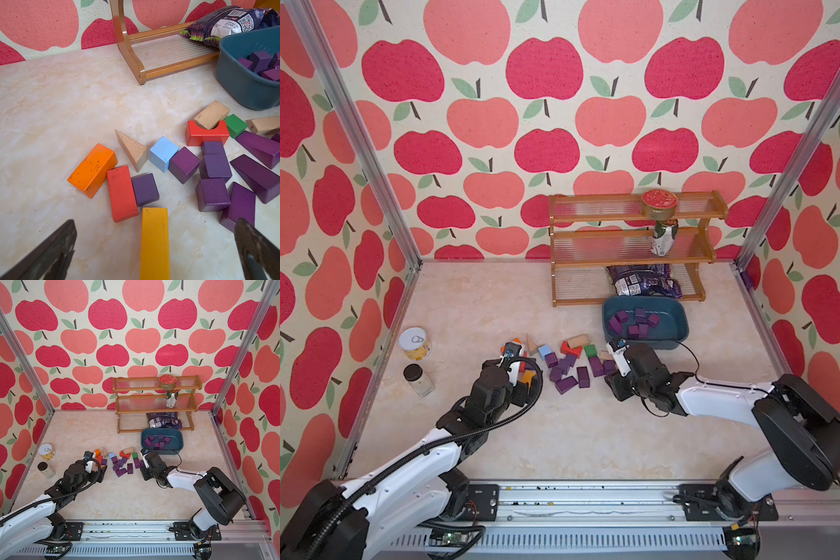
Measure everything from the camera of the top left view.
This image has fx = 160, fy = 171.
[request] distance camera the yellow block at (154, 242)
Measure in centimeters.
[reply] Around 16.4 centimeters.
[request] Please state the horizontal and vertical adjustment that aligns the gripper's axis with the yellow block at (154, 242). Measure in centimeters.
[reply] It needs 0.1 centimeters right and 7.8 centimeters down.
